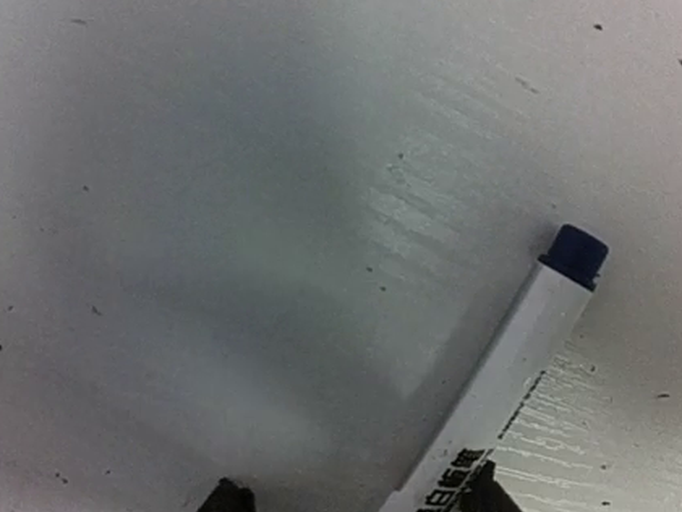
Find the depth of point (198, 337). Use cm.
9.6
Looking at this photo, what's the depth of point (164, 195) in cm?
9.1
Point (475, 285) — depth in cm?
9.5
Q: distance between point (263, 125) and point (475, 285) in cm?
4.5
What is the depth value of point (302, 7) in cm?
8.5
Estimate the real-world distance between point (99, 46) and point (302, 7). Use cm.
3.5
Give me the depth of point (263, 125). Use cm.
8.9
